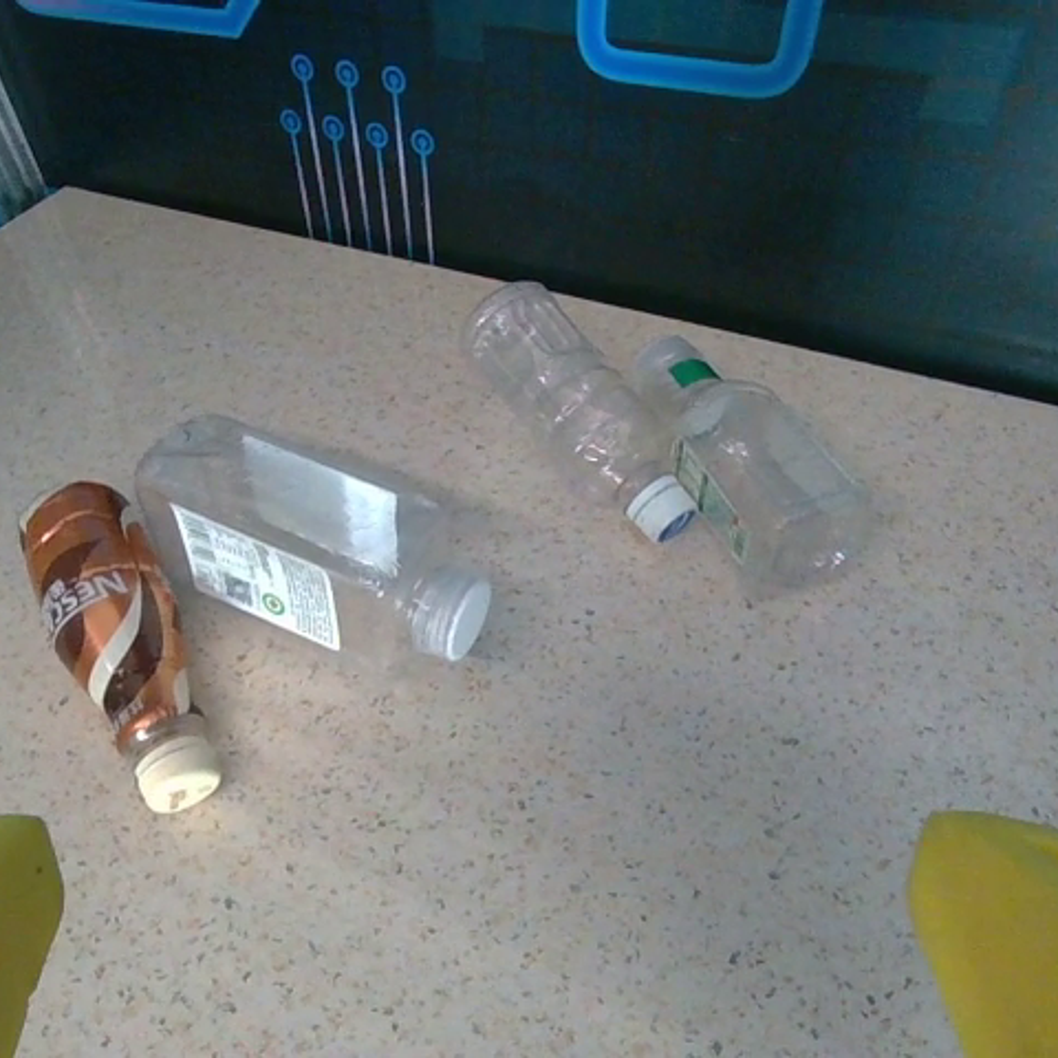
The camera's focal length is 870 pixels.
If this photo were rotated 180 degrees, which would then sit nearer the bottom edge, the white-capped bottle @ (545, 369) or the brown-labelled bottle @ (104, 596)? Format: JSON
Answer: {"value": "the white-capped bottle"}
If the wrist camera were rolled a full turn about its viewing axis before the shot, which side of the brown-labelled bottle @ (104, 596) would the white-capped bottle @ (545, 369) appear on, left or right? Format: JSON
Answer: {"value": "right"}
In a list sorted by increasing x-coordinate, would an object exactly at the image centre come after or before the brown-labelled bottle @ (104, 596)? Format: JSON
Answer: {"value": "after"}
